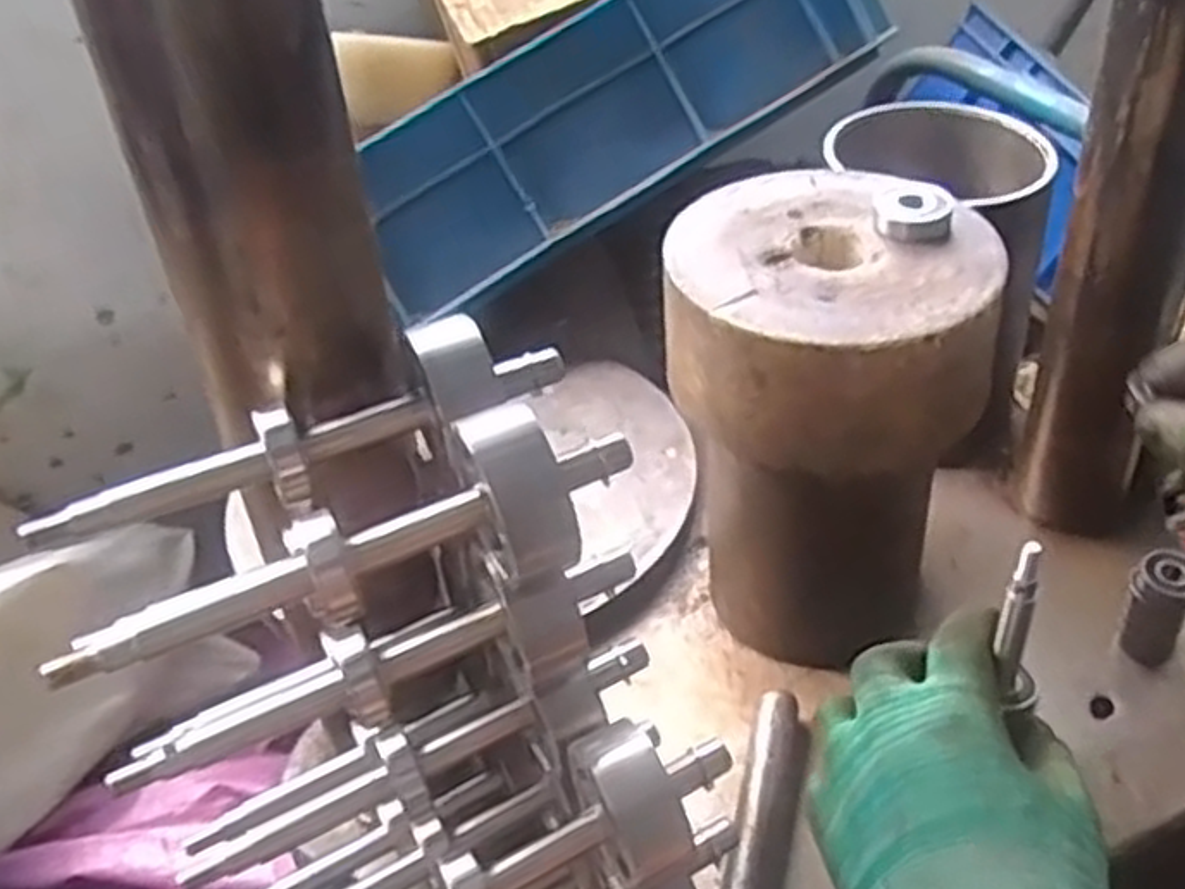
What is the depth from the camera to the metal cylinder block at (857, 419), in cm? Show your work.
Edges: (828, 169), (828, 670)
Physical size across the line of sight ~ 24.6 cm
Apparent size = 670 - 169 = 501 px
Focal length ~ 1140 px
Distance from the camera = focal length * physical size / apparent size = 1140 * 24.6 / 501 = 56.0 cm
